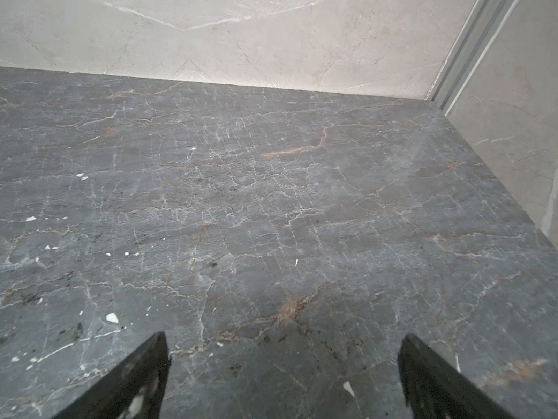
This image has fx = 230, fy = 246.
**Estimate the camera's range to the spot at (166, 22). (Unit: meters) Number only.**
0.351

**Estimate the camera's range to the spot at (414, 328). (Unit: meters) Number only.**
0.170

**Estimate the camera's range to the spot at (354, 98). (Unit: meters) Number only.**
0.384

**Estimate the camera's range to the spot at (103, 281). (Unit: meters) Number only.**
0.177

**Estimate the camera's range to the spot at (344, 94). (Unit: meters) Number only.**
0.388

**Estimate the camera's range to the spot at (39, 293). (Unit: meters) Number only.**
0.169

